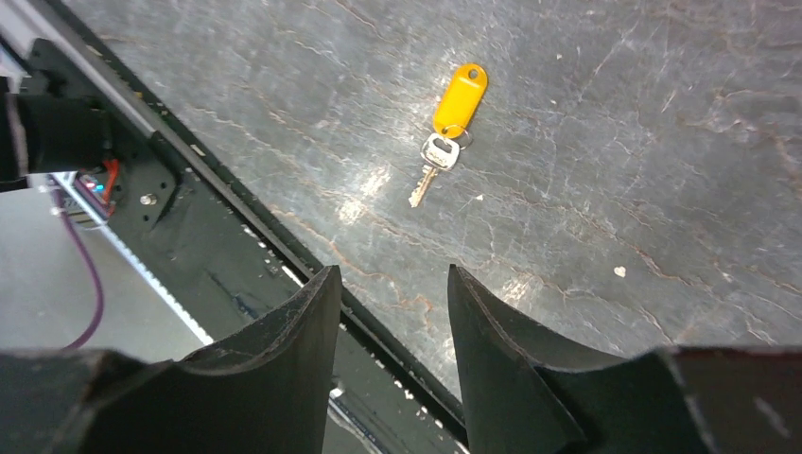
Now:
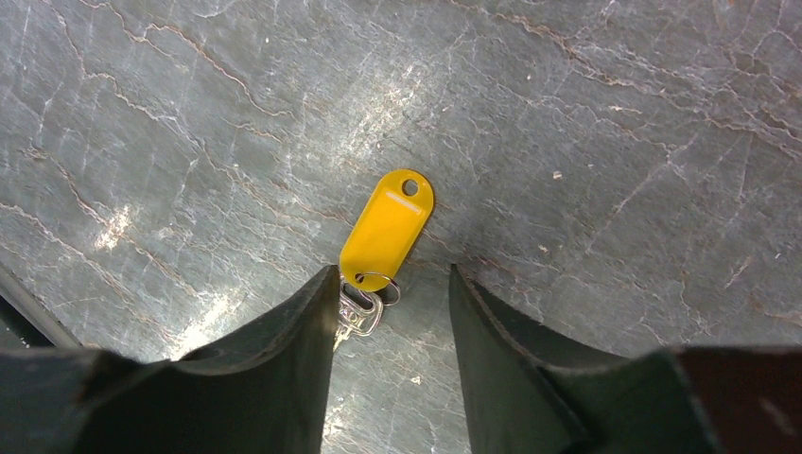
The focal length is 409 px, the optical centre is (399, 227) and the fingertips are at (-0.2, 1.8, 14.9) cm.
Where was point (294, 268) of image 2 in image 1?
[403, 134]
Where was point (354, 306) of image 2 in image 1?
[440, 153]
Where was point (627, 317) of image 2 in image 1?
[606, 138]
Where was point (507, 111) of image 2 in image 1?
[528, 22]
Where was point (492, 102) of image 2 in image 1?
[519, 18]
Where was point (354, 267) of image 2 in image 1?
[441, 125]
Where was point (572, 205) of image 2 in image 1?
[569, 73]
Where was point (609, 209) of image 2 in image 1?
[590, 72]
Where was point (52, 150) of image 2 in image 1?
[254, 81]
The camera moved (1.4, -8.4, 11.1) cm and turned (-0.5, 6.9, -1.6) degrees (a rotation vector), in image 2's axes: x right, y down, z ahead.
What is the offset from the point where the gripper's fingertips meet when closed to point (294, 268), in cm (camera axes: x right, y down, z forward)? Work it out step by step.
Same point in image 1: (403, 134)
Lens distortion: small
With the camera's turn undone = (403, 134) rotated by (0.5, -6.9, 1.6) degrees = (356, 129)
Disparity in y = 129 − 268 = -139 px
Pixels from centre = 129 − 227 = -98 px
Depth = (focal length × move down − pixels from centre × move ahead) ÷ disparity = (409 × (-8.4) − (-98) × 11.1) ÷ (-139) = (-3435.6 − (-1087.8)) ÷ (-139) = -2347.8 ÷ (-139) = 16.9 cm
Right of the camera = (x − centre x) × depth ÷ focal length = (294 − 399) × 16.9 ÷ 409 = -4.3 cm
Down from the camera = (y − centre y) × depth ÷ focal length = (268 − 227) × 16.9 ÷ 409 = 1.7 cm
Offset = (right, down, depth) − fingertips = (-4.3, 1.7, 16.9) − (-0.2, 1.8, 14.9) = (-4.1, -0.1, 2.0) cm
Is that point where the fingertips would close? maybe
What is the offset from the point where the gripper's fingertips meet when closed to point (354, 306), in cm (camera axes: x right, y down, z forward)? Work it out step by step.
Same point in image 1: (440, 153)
Lens distortion: small
With the camera's turn undone = (440, 153) rotated by (0.5, -6.9, 1.6) degrees = (393, 150)
Disparity in y = 150 − 306 = -156 px
Pixels from centre = 150 − 227 = -77 px
Depth = (focal length × move down − pixels from centre × move ahead) ÷ disparity = (409 × (-8.4) − (-77) × 11.1) ÷ (-156) = (-3435.6 − (-854.7)) ÷ (-156) = -2580.9 ÷ (-156) = 16.5 cm
Right of the camera = (x − centre x) × depth ÷ focal length = (354 − 399) × 16.5 ÷ 409 = -1.8 cm
Down from the camera = (y − centre y) × depth ÷ focal length = (306 − 227) × 16.5 ÷ 409 = 3.2 cm
Offset = (right, down, depth) − fingertips = (-1.8, 3.2, 16.5) − (-0.2, 1.8, 14.9) = (-1.6, 1.4, 1.6) cm
Is that point where the fingertips would close? no
